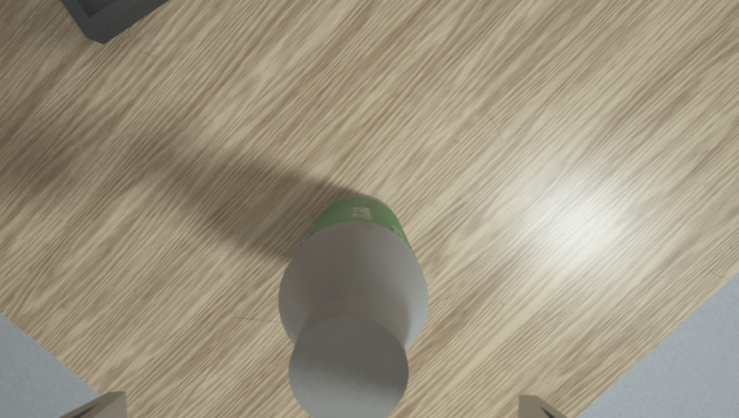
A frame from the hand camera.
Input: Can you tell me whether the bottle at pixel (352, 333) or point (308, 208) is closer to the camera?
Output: the bottle at pixel (352, 333)
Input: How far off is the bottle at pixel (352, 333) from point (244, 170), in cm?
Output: 18.3 centimeters
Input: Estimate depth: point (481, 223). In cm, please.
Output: 27.3 centimeters
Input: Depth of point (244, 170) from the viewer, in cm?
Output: 26.6 centimeters
